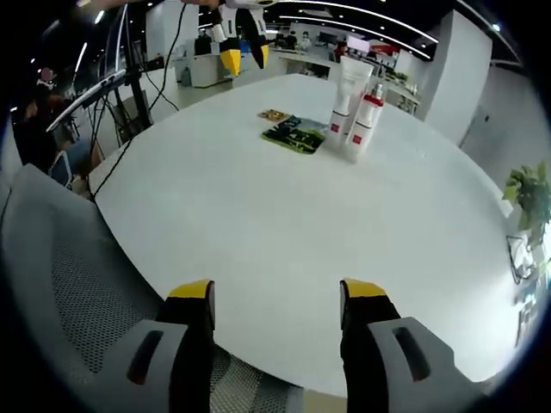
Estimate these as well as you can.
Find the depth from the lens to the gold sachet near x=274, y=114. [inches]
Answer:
Approximately 16.9 inches.
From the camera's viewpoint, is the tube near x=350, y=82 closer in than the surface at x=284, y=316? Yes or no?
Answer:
no
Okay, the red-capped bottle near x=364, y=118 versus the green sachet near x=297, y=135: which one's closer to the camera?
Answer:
Should be the red-capped bottle.
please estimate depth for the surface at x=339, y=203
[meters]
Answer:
About 0.252 meters from the camera.
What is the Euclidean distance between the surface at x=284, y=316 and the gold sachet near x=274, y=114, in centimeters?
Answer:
Close to 43.5 centimeters.
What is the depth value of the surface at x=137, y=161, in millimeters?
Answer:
285 millimeters from the camera.
